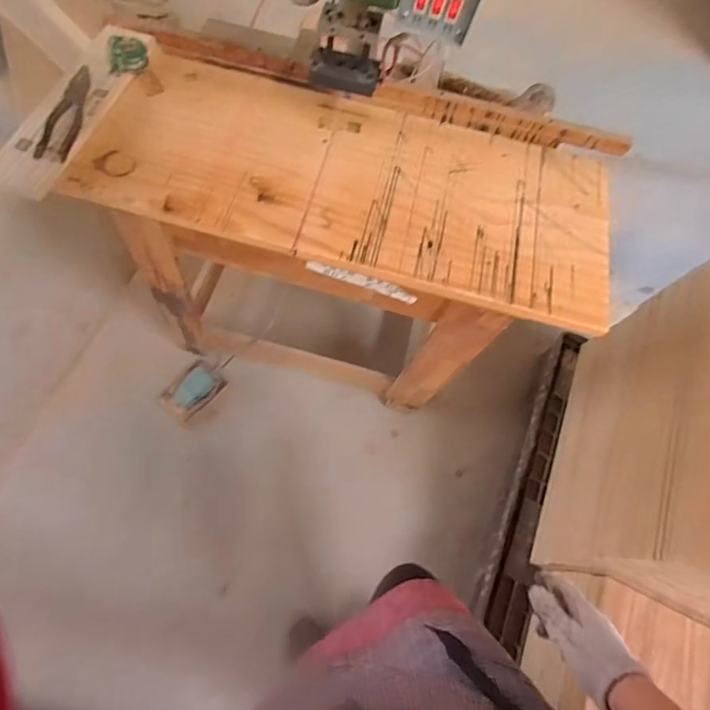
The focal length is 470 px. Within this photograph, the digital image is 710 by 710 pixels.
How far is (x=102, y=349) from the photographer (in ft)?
4.34

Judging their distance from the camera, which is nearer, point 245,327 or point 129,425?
point 129,425

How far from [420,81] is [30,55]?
1.09 metres

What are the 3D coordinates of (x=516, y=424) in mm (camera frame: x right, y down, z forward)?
(475, 203, 1455)

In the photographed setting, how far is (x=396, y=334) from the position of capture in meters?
1.52

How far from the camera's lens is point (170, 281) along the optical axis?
3.149 feet

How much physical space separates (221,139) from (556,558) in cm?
107.4

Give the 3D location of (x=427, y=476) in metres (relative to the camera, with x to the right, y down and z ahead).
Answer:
(0.198, 0.335, 1.360)

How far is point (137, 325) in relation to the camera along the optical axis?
1.34m

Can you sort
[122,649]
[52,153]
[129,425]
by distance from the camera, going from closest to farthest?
[52,153] < [122,649] < [129,425]

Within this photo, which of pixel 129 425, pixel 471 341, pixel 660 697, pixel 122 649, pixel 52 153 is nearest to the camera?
pixel 660 697

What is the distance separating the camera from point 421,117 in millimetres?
754

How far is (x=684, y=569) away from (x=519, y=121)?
0.73 meters

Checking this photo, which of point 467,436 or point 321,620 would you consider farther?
point 467,436

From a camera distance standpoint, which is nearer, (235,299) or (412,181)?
(412,181)

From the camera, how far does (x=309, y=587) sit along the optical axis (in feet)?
4.18

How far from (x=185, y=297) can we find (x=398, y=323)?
712mm

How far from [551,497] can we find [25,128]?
4.299 feet

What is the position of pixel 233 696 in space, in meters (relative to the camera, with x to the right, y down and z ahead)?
(-0.292, 0.806, 1.150)

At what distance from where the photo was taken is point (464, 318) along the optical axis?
84.4cm

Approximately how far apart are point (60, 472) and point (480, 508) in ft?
3.77

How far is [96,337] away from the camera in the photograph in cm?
131.7

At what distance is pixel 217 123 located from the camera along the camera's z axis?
69.5 cm
